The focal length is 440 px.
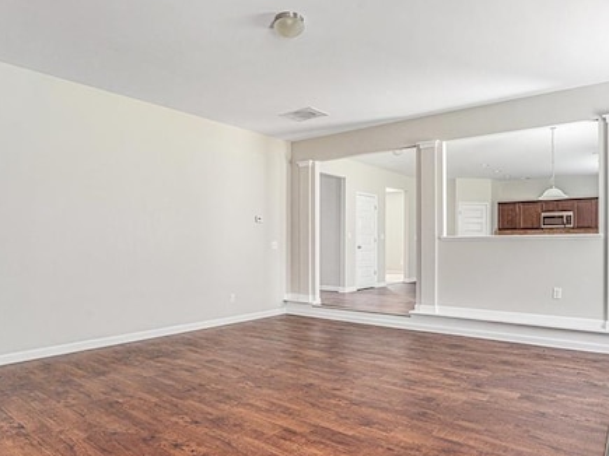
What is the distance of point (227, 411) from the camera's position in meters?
2.91

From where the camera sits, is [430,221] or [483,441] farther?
[430,221]

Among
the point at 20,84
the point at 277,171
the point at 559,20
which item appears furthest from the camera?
the point at 277,171

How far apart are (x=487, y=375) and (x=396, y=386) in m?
0.84

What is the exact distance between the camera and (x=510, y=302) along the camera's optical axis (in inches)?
196

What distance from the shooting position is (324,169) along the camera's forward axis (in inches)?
324

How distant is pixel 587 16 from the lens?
3012 mm

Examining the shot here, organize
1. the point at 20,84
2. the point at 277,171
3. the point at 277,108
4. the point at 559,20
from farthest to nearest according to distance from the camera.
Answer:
the point at 277,171 > the point at 277,108 > the point at 20,84 > the point at 559,20

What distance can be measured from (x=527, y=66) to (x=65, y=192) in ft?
15.1

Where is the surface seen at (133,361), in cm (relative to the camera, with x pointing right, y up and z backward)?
(-157, -124, -421)

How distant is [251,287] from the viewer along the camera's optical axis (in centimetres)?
650

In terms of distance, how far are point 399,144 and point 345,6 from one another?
3.09 meters

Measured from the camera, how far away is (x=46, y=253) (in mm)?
4444

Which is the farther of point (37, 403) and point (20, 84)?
point (20, 84)

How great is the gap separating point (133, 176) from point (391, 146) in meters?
3.27

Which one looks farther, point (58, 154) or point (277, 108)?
point (277, 108)

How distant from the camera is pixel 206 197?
5899mm

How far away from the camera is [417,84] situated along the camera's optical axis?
4.45 metres

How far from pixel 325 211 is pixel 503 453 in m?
7.12

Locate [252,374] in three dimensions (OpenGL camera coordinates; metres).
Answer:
(-0.42, -1.22, -3.74)

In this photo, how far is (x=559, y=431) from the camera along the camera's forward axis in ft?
8.18

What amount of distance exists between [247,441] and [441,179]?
162 inches

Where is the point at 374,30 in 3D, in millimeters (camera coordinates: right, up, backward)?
(535, 1496, -3317)
